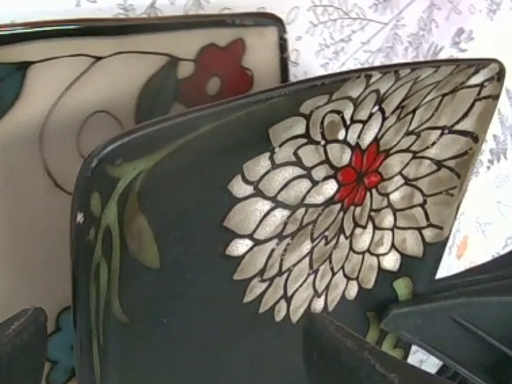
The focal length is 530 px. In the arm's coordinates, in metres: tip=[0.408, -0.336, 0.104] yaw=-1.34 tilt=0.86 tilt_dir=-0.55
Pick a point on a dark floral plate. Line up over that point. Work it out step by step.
Dark floral plate: pixel (232, 219)
Going straight down, the gripper lands at: (53, 259)
Gap right in the picture ≈ 0.042 m
Gap up in the picture ≈ 0.020 m
Picture right, in the arm's axes = (cos(yaw), sin(yaw)) = (cos(-1.34), sin(-1.34)) = (0.229, -0.973)
Picture up, in the arm's axes = (-sin(yaw), cos(yaw)) = (0.973, 0.229)
Move = gap right · picture right + gap up · picture up = 0.042 · (0.229, -0.973) + 0.020 · (0.973, 0.229) = (0.029, -0.036) m
New position = tip + move = (0.408, -0.336) + (0.029, -0.036) = (0.437, -0.372) m
Length of the move = √(0.029² + (-0.036)²) = 0.046 m
Already lined up (within 0.02 m)? 0.046 ≥ 0.02, so no
